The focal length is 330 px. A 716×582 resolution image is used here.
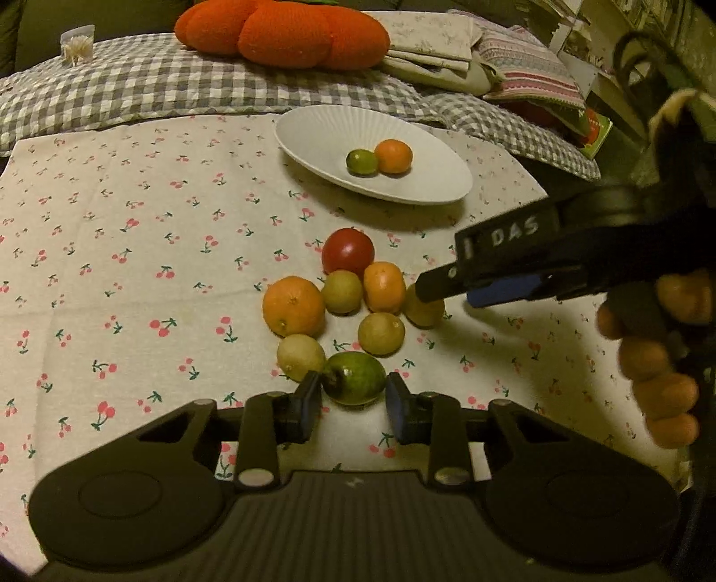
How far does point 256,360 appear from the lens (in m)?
0.18

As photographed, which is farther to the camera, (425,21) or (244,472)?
(425,21)

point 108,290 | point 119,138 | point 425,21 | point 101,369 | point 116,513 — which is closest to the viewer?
point 116,513

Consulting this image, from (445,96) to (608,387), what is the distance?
0.62m

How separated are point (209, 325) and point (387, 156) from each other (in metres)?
0.25

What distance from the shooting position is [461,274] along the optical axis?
0.481ft

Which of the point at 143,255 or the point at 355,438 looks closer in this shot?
the point at 355,438

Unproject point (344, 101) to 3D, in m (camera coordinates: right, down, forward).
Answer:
(-0.012, -0.286, 0.418)

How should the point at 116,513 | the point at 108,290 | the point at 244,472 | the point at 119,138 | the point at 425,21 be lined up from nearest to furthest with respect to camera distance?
the point at 116,513 < the point at 244,472 < the point at 108,290 < the point at 119,138 < the point at 425,21

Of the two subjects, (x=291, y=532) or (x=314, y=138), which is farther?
(x=314, y=138)

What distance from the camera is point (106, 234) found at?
20.9cm

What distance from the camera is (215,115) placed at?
354 millimetres

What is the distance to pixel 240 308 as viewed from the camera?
0.20 m

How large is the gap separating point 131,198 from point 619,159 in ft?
3.84

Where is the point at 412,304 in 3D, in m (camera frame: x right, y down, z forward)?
(0.039, 0.002, 0.219)

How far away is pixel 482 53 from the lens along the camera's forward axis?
1.928 ft

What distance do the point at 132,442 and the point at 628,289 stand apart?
20.9 cm

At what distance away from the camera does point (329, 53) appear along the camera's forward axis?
376 millimetres

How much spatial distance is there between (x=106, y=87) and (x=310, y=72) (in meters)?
0.30

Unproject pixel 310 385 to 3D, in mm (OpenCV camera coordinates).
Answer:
(-17, 34, 130)

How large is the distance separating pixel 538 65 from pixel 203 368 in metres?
0.90

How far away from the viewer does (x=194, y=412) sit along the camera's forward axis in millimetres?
86

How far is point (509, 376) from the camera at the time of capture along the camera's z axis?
220 millimetres
